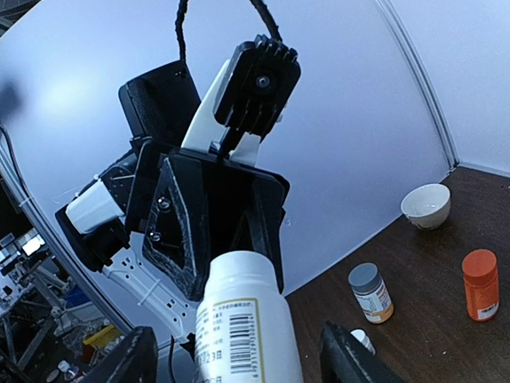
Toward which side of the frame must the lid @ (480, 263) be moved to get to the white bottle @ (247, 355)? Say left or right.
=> Left.
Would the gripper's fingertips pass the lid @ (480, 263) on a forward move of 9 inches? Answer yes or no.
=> Yes.
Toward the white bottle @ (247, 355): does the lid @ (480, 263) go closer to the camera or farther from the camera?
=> Closer.
